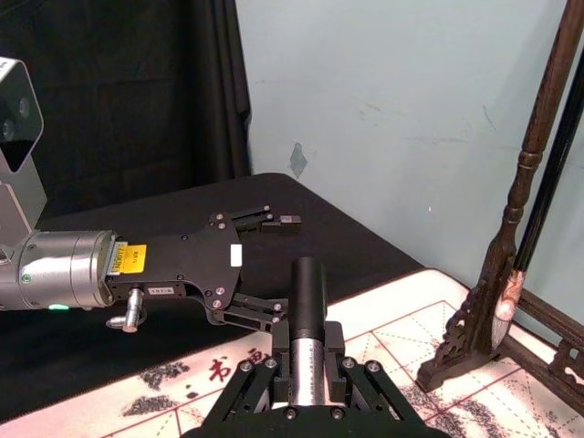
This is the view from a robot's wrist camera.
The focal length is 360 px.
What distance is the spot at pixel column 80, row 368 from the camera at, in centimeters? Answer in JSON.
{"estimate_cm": 34.1}
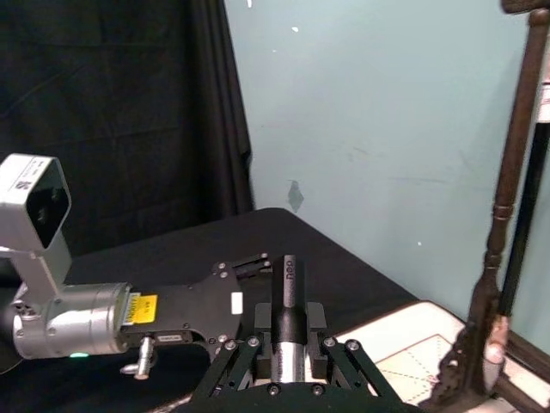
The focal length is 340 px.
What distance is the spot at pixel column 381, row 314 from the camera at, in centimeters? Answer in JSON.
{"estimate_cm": 42.8}
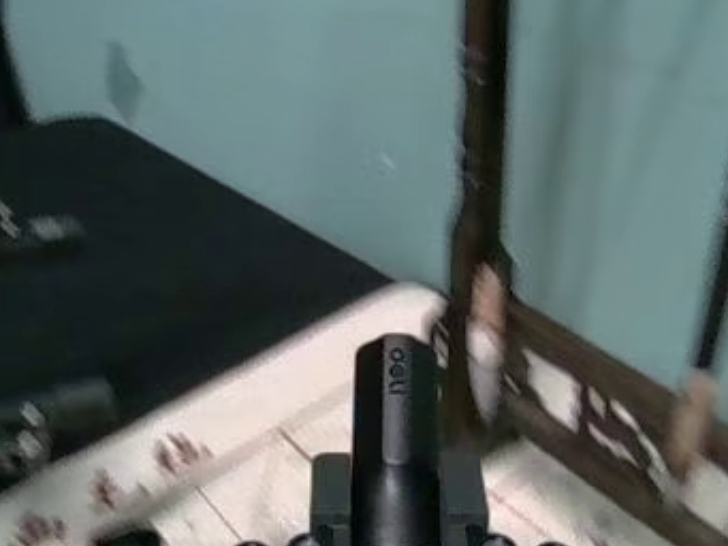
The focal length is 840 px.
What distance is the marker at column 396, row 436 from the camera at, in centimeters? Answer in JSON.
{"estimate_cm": 16.2}
